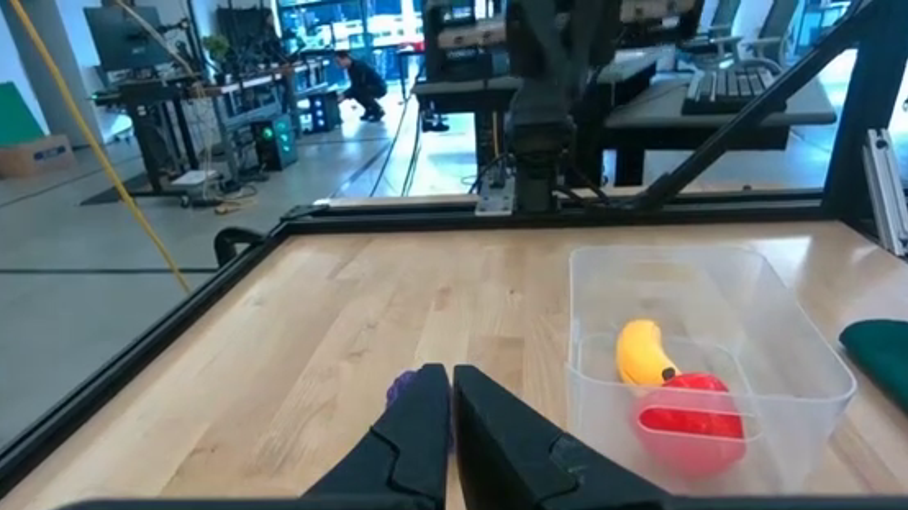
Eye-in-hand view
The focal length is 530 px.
**Question:** Before I do anything, I need to know how wide the red fruit @ <685, 420> is.
**Answer:** 5.3 centimeters.

**Question:** i need the depth for the red fruit @ <685, 420>
**Answer:** 29.1 centimeters.

